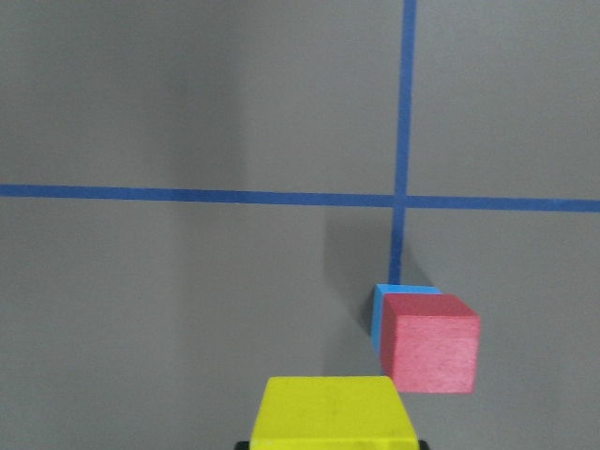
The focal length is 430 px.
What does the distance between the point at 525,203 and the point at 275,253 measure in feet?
0.688

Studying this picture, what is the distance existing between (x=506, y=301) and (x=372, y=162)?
6.42 inches

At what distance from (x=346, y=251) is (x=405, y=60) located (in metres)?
0.160

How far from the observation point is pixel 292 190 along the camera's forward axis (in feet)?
1.177

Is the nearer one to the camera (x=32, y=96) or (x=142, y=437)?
(x=32, y=96)

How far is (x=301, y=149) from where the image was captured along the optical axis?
0.354 m

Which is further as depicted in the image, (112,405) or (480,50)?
(112,405)

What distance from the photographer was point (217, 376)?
38.0cm

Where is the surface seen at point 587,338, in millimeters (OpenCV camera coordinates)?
(244, 95, 368)

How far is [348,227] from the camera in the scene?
0.361 meters

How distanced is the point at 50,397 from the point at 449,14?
46.7 cm

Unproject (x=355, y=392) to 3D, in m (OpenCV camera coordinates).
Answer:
(0.021, 0.063, 0.165)

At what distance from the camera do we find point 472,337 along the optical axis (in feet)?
0.887

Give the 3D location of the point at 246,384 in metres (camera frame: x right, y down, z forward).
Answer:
(-0.047, 0.138, 0.380)

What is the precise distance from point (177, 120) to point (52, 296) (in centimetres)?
18.6

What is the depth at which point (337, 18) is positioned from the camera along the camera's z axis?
0.341m

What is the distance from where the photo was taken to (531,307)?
0.366 m

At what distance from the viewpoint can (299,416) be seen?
150 mm

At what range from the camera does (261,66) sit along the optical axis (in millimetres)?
347

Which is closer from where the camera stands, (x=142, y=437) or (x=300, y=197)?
(x=300, y=197)

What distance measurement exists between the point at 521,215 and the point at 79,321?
384mm
